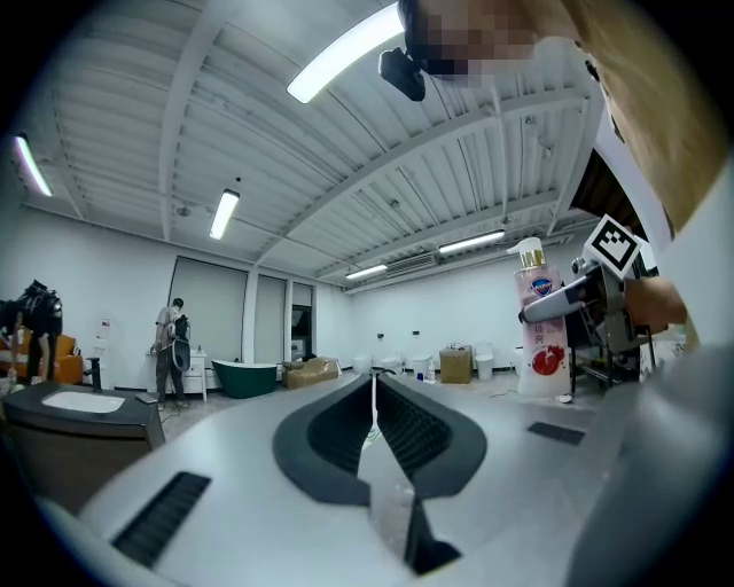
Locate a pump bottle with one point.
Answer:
[539, 334]

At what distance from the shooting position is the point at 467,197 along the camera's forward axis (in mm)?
2170

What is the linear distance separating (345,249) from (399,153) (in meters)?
2.371

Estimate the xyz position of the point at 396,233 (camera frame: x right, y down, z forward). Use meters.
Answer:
(0.476, -1.108, 3.106)

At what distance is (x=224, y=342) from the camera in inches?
111.93

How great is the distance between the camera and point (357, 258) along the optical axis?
3878 mm

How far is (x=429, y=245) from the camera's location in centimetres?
359.2

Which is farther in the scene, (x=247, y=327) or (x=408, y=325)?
(x=408, y=325)

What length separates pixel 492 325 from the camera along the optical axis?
3393 millimetres

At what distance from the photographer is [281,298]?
407.0 cm

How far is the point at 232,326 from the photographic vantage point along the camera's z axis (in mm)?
3040

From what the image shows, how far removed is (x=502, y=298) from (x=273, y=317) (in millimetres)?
5332

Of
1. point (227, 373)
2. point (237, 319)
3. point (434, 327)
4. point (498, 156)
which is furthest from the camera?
point (434, 327)

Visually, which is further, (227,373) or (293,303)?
(293,303)

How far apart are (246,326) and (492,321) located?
5.392 m

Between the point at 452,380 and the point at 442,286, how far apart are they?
7.400ft

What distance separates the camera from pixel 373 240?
3297 millimetres

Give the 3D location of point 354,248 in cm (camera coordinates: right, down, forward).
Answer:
(-33.1, -94.2, 357.8)
